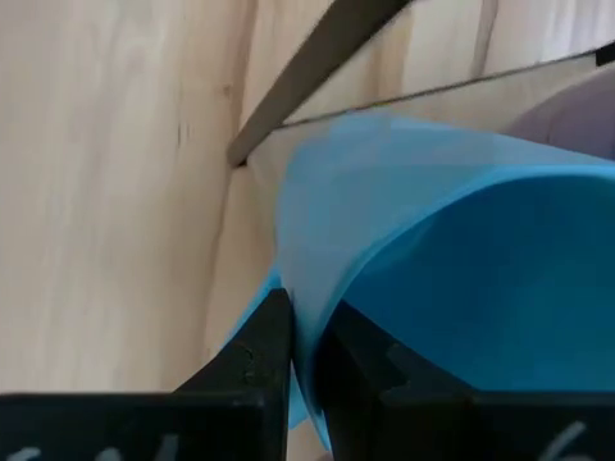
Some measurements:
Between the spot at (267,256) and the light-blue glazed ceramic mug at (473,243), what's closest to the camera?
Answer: The light-blue glazed ceramic mug at (473,243)
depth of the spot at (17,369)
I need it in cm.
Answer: About 20 cm
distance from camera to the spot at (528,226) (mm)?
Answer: About 144 mm
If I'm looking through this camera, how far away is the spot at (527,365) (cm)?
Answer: About 14 cm
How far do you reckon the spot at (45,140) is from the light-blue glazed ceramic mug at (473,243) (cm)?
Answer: About 20 cm
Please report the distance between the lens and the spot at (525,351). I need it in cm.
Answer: About 14 cm
